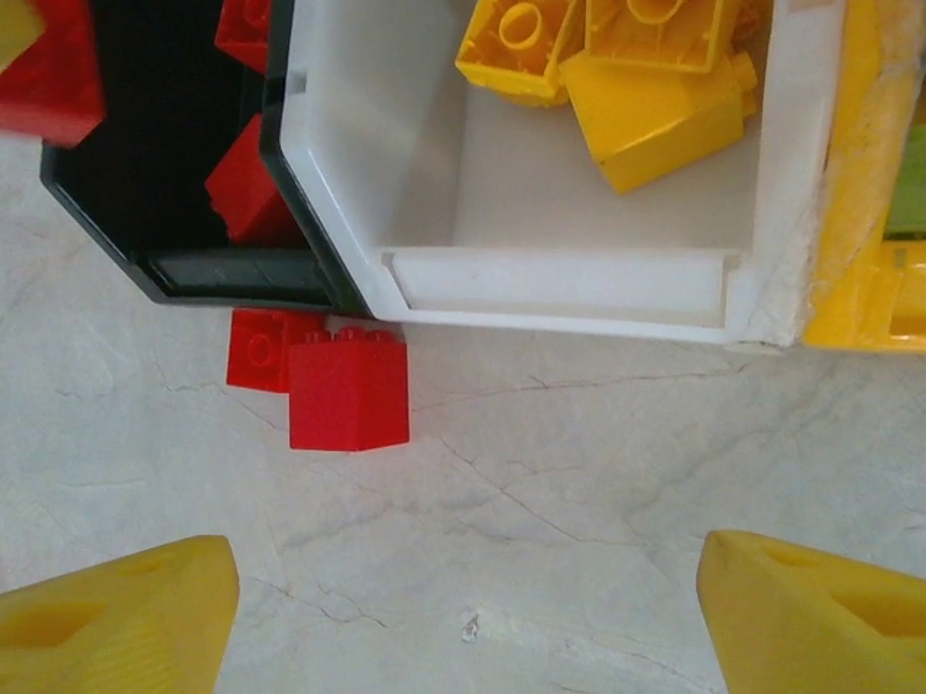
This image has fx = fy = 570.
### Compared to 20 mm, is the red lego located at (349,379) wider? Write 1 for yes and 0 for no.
1

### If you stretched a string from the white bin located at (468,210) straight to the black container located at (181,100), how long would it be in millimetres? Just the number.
137

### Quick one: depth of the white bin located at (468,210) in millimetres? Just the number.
205

